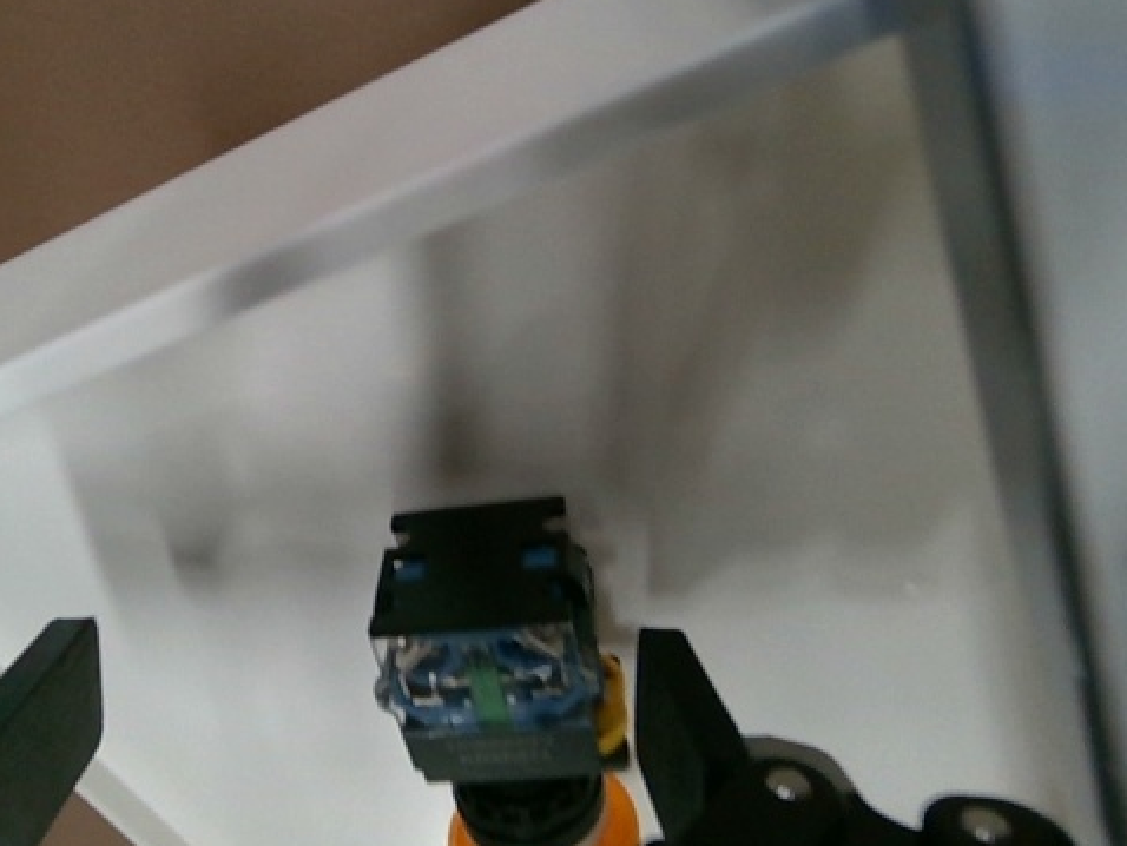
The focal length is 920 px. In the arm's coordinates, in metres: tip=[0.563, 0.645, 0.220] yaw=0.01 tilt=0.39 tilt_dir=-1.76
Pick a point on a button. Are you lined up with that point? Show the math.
Button: pixel (482, 649)
Spot straight below the gripper: (375, 644)
Gap right in the image ≈ 0.019 m
Gap up in the image ≈ 0.015 m
Image right, in the arm's axes = (cos(yaw), sin(yaw)) = (cos(0.01), sin(0.01)) = (1.000, 0.010)
Image up, in the arm's axes = (-sin(yaw), cos(yaw)) = (-0.010, 1.000)
Move = gap right * image right + gap up * image up = 0.019 * (1.000, 0.010) + 0.015 * (-0.010, 1.000) = (0.019, 0.015) m
Goal = tip + move = (0.563, 0.645) + (0.019, 0.015) = (0.582, 0.660) m
Distance to move = sqrt(0.019^2 + 0.015^2) = 0.024 m
Lined up (within 0.02 m)? 0.024 >= 0.02, so no
